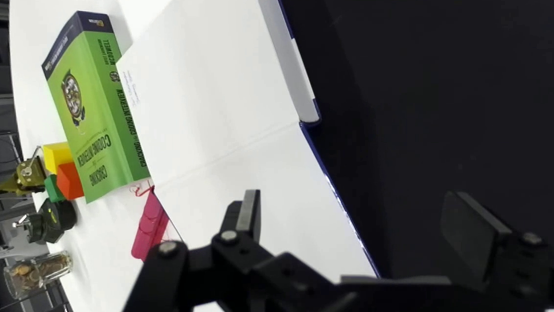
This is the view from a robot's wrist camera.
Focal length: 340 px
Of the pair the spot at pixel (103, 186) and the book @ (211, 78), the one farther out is the spot at pixel (103, 186).
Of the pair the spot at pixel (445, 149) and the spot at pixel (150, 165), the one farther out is the spot at pixel (150, 165).
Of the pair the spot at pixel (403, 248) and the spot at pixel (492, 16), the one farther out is the spot at pixel (403, 248).
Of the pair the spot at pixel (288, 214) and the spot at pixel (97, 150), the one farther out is the spot at pixel (97, 150).
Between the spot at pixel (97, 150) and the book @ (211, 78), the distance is 11in.
